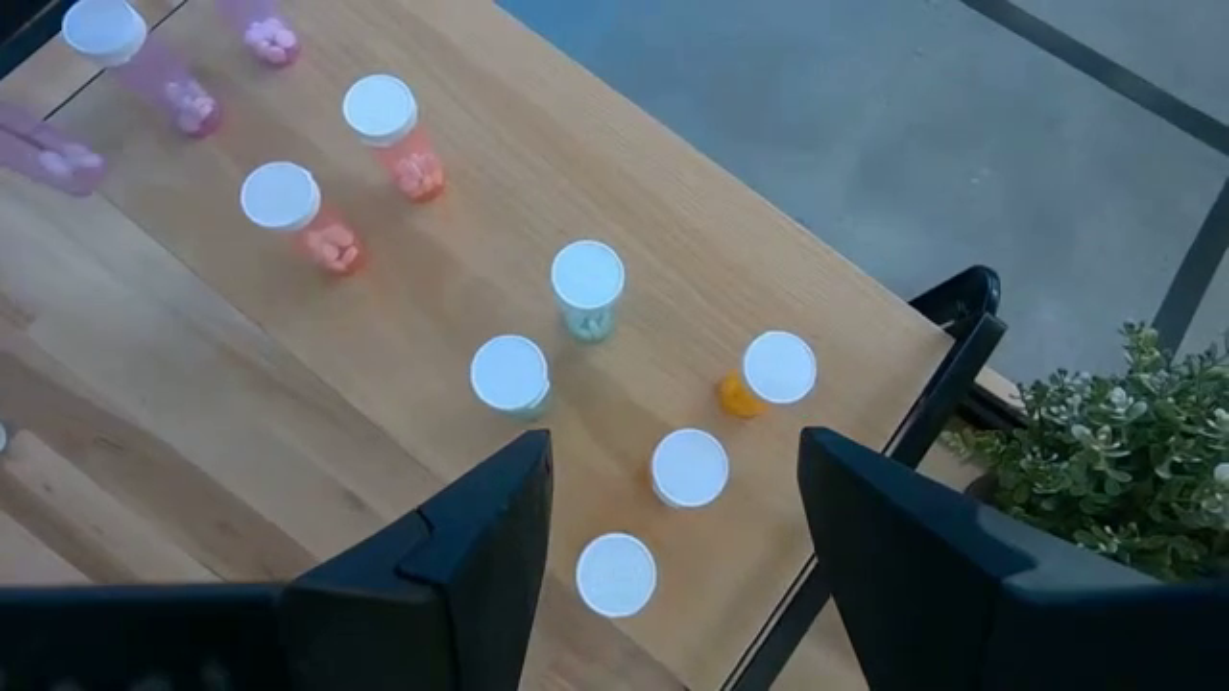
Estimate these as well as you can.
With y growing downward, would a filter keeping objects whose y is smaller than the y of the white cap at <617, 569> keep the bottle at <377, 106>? yes
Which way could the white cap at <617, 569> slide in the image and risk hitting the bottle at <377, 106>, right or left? left
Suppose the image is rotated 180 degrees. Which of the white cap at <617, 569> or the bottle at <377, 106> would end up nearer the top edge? the white cap
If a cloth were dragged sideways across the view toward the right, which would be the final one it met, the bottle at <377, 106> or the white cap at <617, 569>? the white cap
